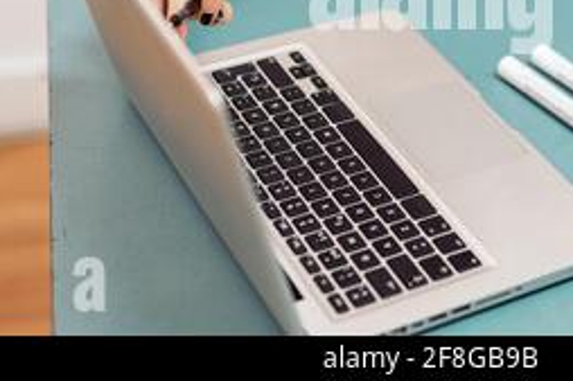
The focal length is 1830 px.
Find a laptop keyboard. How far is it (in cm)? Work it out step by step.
Pixel: (335, 188)
Edge pixels: (235, 66), (420, 289)
Size in pixels = √((420 − 235)² + (289 − 66)²) = 290 px
Real size ≈ 18.9 cm
Depth = focal length × real size / size in pixels = 1830 × 18.9 / 290 = 119.3 cm
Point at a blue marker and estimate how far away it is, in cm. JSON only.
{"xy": [569, 113], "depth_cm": 129.0}
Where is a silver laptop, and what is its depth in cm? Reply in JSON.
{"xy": [344, 161], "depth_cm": 122.2}
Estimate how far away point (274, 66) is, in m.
1.316
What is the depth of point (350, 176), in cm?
120.7
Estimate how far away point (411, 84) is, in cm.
131.2
